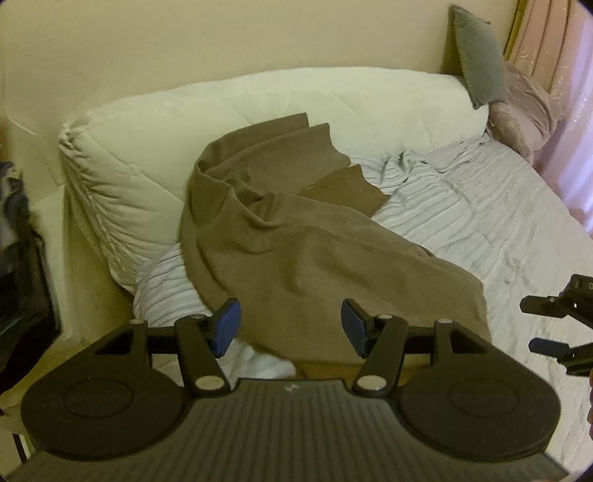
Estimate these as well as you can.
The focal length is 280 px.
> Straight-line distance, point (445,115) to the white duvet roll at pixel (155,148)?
approx 80.4 centimeters
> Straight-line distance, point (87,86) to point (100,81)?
approx 2.6 centimeters
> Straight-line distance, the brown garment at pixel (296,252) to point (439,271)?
approx 19.5 centimeters
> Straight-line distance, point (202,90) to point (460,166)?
approx 73.0 centimeters
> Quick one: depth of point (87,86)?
Around 32.1 centimeters.
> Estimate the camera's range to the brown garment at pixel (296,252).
Its depth is about 34.1 centimeters.
